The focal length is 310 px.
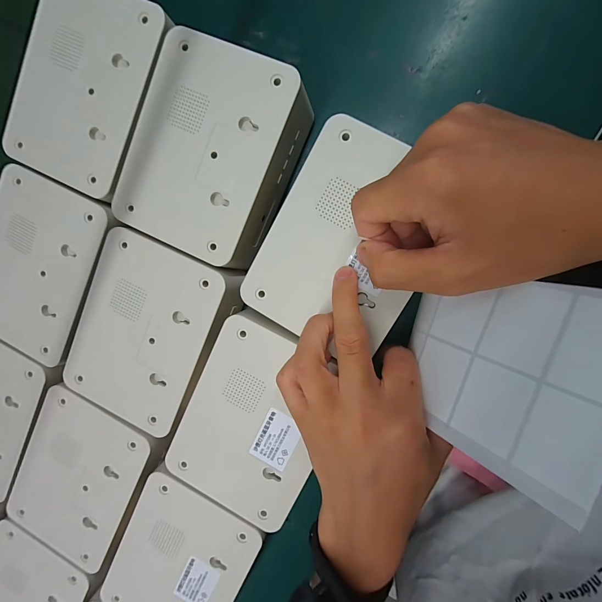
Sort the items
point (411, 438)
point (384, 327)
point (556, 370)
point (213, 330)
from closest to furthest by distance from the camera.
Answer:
point (556, 370), point (411, 438), point (384, 327), point (213, 330)

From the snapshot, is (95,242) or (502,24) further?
(502,24)

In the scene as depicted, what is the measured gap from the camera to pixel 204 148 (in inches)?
8.38

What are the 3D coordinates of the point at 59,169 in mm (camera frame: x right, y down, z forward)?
(-185, -100, 236)

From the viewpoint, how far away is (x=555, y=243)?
0.414 feet

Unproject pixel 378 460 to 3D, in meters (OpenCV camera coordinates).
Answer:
(0.042, 0.087, 0.168)

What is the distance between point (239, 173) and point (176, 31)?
0.105m

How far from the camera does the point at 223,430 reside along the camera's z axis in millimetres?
231

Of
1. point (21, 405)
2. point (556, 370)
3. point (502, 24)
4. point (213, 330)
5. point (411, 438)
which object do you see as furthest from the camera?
point (502, 24)

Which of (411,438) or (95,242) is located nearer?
(411,438)

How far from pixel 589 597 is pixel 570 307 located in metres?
0.216

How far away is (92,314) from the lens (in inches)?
9.43

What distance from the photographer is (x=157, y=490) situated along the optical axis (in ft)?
0.794

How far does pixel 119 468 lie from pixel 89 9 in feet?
1.133

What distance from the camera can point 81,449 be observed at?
25.0 cm

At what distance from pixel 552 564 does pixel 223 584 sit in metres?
0.249

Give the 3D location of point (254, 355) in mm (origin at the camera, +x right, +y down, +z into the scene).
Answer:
(-34, 39, 221)

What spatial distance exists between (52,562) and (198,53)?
0.423 metres

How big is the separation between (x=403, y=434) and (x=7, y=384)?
315 millimetres

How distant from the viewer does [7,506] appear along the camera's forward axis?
267 millimetres

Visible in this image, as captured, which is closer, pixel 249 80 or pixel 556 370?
pixel 556 370

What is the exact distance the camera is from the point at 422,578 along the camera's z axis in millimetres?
283

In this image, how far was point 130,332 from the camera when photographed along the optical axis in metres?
0.235
